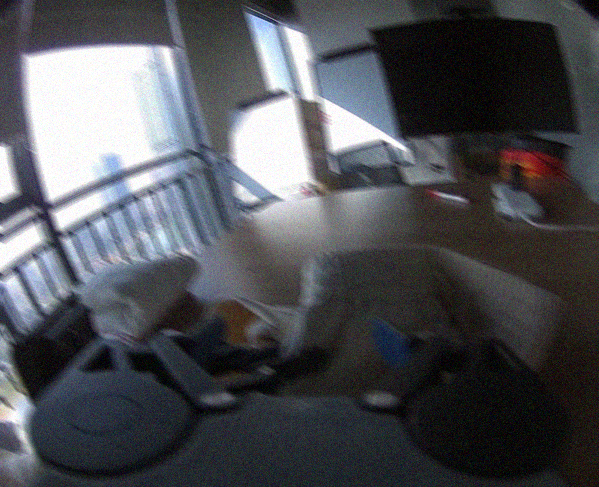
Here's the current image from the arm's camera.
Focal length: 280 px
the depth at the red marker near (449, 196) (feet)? ~2.3 ft
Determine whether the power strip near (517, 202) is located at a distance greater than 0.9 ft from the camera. Yes
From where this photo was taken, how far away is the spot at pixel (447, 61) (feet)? ~4.2 ft
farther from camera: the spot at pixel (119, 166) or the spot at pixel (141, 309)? The spot at pixel (119, 166)
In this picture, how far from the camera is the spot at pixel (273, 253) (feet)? ~2.3 ft
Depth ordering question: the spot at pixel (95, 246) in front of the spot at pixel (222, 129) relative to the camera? Yes
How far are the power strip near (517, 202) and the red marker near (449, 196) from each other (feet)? ~0.7 ft
